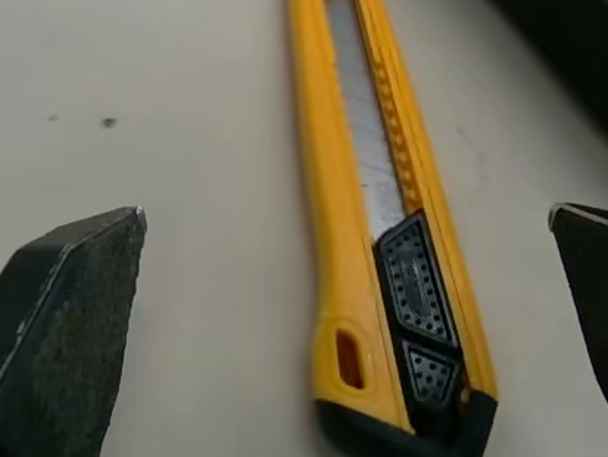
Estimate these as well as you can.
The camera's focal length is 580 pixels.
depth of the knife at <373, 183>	12.9 cm
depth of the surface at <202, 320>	11.2 cm
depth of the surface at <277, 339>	11.2 cm
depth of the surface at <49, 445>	6.6 cm
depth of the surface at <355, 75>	14.4 cm
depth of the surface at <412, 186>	12.8 cm
